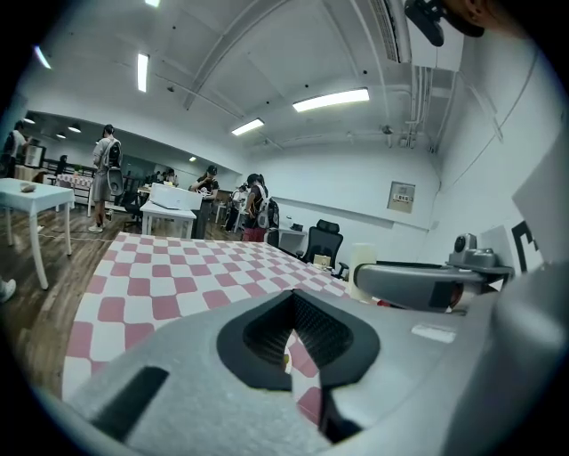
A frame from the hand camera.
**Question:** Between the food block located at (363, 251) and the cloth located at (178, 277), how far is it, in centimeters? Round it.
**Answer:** 51

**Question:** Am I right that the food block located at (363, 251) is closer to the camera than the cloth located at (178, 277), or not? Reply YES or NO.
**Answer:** YES

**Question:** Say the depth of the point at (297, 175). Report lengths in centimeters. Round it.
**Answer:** 355

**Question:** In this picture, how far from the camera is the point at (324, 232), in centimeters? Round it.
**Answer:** 201

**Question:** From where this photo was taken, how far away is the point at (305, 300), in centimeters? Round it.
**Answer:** 9

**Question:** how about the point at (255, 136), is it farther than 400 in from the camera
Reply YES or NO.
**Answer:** NO

